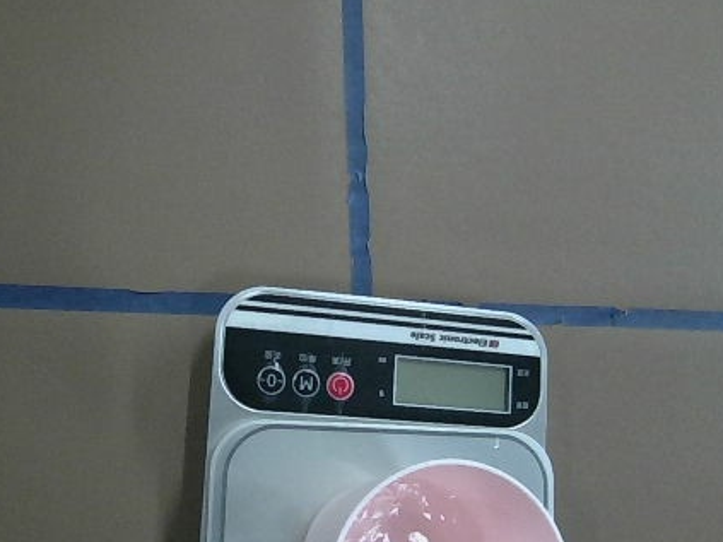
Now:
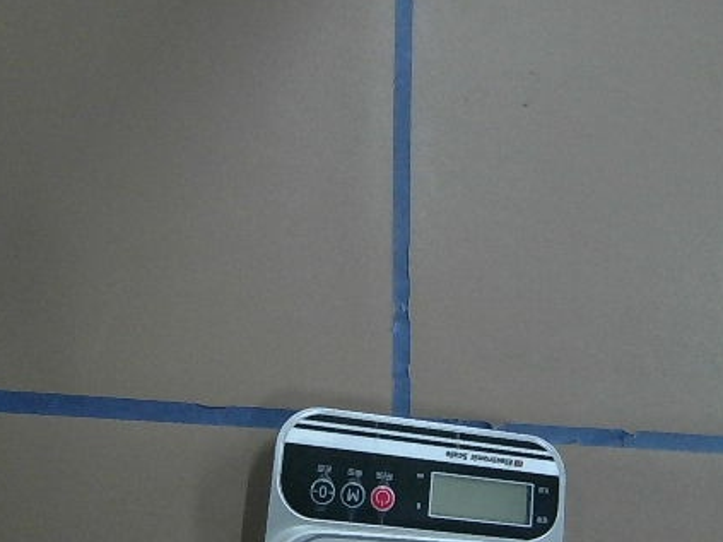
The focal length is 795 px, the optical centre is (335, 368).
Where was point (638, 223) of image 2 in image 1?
[627, 76]
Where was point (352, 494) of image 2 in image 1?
[306, 383]
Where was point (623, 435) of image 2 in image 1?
[613, 312]
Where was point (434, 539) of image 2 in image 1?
[399, 427]
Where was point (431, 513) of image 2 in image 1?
[396, 402]
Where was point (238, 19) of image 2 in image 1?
out of view
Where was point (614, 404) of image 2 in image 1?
[603, 279]
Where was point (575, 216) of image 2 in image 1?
[555, 69]
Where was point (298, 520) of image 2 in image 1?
[245, 413]
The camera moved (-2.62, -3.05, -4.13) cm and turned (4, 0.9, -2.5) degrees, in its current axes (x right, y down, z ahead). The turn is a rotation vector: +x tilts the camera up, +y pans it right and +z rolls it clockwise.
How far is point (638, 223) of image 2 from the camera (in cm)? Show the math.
Match in image 1: (627, 76)
Lens distortion: small
With the camera's turn undone = (627, 76) rotated by (-4, -0.9, 2.5) degrees = (618, 151)
Shift in y = 151 − 223 = -72 px
Pixels from centre = 151 − 368 = -217 px
Depth = (focal length × move down − pixels from centre × move ahead) ÷ shift = (795 × (-3.05) − (-217) × (-4.13)) ÷ (-72) = (-2424.75 − 896.21) ÷ (-72) = -3320.96 ÷ (-72) = 46.1 cm
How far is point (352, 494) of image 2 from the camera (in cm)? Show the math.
Match in image 1: (306, 383)
Lens distortion: small
With the camera's turn undone = (306, 383) rotated by (-4, -0.9, 2.5) degrees = (292, 437)
Shift in x = 292 − 352 = -60 px
Pixels from centre = 292 − 335 = -43 px
Depth = (focal length × move right − pixels from centre × move ahead) ÷ shift = (795 × (-2.62) − (-43) × (-4.13)) ÷ (-60) = (-2082.9 − 177.59) ÷ (-60) = -2260.49 ÷ (-60) = 37.7 cm
